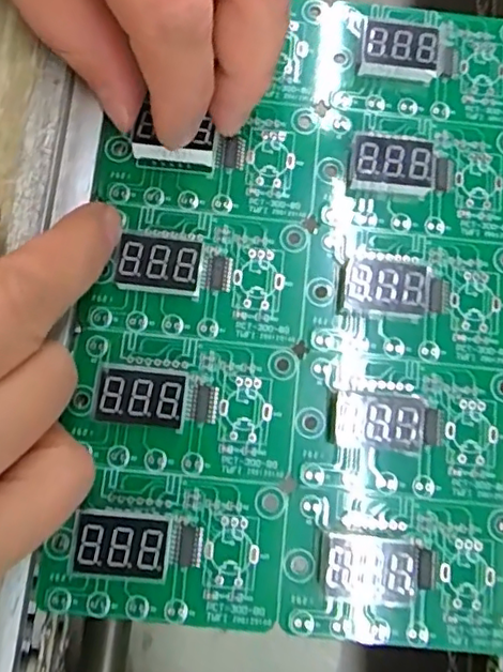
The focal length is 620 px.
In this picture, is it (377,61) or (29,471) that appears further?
(377,61)

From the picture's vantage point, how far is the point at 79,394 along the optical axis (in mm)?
172

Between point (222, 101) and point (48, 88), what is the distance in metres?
0.051

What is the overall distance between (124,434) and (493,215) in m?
0.123

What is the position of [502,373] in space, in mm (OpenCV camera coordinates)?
(70, 11, 174)

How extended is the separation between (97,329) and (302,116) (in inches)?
3.41

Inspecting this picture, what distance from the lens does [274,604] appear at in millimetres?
166

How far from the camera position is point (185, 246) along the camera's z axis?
0.561 ft

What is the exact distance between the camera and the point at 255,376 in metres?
0.173

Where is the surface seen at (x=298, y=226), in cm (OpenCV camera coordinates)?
(1.3, -3.2, 17.9)

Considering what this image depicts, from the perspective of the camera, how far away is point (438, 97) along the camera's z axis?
0.606 ft

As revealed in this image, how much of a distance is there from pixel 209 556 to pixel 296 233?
0.299ft

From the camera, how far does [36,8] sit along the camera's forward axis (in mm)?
147

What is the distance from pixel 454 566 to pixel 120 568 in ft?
0.284

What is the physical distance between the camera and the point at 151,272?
17.0cm

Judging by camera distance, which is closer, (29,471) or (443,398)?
(29,471)

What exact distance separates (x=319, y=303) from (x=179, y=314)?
4.0 centimetres

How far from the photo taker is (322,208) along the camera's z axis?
0.180 metres

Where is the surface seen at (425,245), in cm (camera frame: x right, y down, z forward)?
(5.0, -2.6, 17.9)

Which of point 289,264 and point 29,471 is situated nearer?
point 29,471

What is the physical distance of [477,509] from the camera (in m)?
0.170
